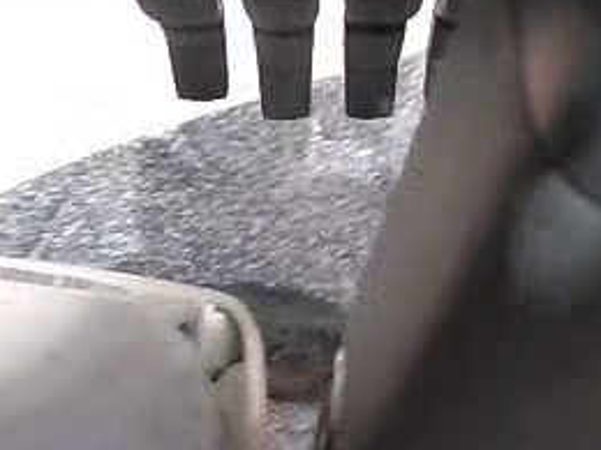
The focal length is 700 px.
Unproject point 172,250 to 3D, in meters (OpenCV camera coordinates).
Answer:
(-0.090, 0.017, 0.497)

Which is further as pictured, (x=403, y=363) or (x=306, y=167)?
(x=306, y=167)

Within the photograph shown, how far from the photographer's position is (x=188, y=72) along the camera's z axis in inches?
6.32

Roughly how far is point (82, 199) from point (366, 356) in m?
0.428

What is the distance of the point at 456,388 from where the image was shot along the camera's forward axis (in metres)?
0.081

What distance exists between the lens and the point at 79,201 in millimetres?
490

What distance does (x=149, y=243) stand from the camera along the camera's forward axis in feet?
1.625

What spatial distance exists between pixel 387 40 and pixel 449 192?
0.311 ft

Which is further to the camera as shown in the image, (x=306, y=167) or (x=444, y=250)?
(x=306, y=167)

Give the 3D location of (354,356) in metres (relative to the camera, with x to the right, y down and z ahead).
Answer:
(0.008, 0.018, 0.100)

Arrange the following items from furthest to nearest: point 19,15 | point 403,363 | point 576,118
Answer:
point 19,15
point 403,363
point 576,118

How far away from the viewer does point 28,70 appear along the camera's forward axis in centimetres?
48.4

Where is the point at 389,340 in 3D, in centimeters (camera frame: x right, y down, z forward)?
(1.1, 1.4, 8.8)

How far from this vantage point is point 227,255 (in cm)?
50.3

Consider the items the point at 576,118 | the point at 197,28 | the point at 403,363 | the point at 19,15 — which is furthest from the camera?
the point at 19,15

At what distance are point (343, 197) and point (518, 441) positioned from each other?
43.3 cm

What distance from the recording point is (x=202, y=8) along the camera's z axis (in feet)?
0.429

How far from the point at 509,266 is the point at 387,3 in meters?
0.082

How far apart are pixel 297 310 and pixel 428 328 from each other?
0.416 metres

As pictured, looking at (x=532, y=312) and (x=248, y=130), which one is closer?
(x=532, y=312)

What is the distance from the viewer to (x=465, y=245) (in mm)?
71

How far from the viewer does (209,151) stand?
1.642 feet
